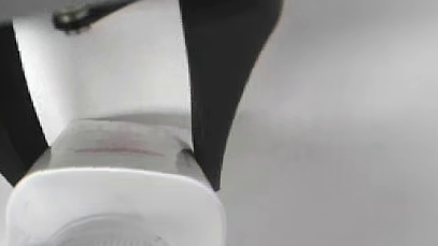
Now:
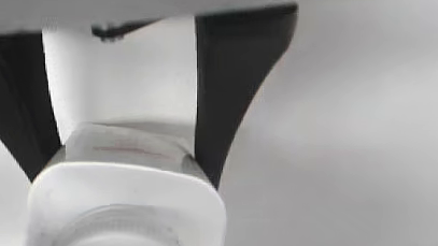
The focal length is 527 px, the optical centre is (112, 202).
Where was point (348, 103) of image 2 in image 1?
[358, 78]
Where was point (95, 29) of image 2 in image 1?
[56, 21]
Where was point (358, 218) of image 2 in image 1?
[376, 202]
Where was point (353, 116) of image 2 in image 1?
[364, 92]
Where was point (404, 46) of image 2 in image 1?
[416, 11]
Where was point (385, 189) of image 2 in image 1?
[404, 169]
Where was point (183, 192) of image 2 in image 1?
[173, 195]
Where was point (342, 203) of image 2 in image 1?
[358, 187]
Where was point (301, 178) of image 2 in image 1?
[311, 163]
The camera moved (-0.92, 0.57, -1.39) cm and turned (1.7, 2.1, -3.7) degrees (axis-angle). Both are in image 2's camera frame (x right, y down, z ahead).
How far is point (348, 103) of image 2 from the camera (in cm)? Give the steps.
Match in image 1: (358, 78)
Lens distortion: small
With the camera's turn undone = (358, 78) rotated by (-1.7, -2.1, 3.7) degrees = (340, 111)
Parallax in x = 340 - 348 = -8 px, too small to triangulate
Depth by eye ≈ 22.1 cm
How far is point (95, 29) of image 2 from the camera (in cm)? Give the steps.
Match in image 1: (56, 21)
Lens distortion: small
With the camera's turn undone = (56, 21) rotated by (-1.7, -2.1, 3.7) degrees = (48, 34)
Parallax in x = 48 - 95 = -47 px
Pixels from centre = 48 - 112 = -64 px
Depth = (focal length × move right - pixels from centre × move ahead) / parallax = (527 × (-0.92) - (-64) × (-1.39)) / (-47) = (-484.84 - 88.96) / (-47) = -573.8 / (-47) = 12.2 cm
